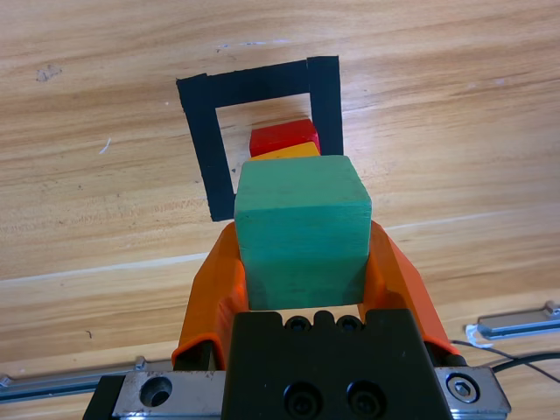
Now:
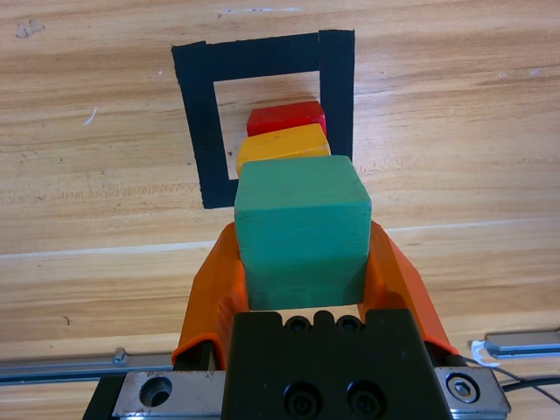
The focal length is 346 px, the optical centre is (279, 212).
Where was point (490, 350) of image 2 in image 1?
[483, 332]
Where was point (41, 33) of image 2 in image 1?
[59, 76]
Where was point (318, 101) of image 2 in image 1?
[309, 119]
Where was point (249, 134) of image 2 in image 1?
[251, 152]
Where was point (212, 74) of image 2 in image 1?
[213, 101]
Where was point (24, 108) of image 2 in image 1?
[44, 143]
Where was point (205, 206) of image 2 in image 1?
[213, 220]
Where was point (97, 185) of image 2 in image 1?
[113, 207]
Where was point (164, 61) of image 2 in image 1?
[170, 93]
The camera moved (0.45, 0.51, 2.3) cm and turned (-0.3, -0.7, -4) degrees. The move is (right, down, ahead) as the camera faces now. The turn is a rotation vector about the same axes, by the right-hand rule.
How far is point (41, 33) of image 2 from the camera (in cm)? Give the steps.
Same point in image 1: (59, 76)
Lens distortion: small
Corrected for the turn = (59, 76) rotated by (0.3, 0.7, 4) degrees = (74, 60)
Disparity in x = 74 - 41 = 33 px
Pixels from centre = 74 - 279 = -205 px
Depth = (focal length * move right - pixels from centre * move ahead) / disparity = (346 * 0.45 - (-205) * 2.3) / 33 = (155.7 - (-471.5)) / 33 = 627.2 / 33 = 19.0 cm
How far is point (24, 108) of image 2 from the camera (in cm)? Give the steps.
Same point in image 1: (44, 143)
Lens distortion: small
Corrected for the turn = (44, 143) rotated by (0.3, 0.7, 4) degrees = (55, 126)
Disparity in x = 55 - 24 = 31 px
Pixels from centre = 55 - 279 = -224 px
Depth = (focal length * move right - pixels from centre * move ahead) / disparity = (346 * 0.45 - (-224) * 2.3) / 31 = (155.7 - (-515.2)) / 31 = 670.9 / 31 = 21.6 cm
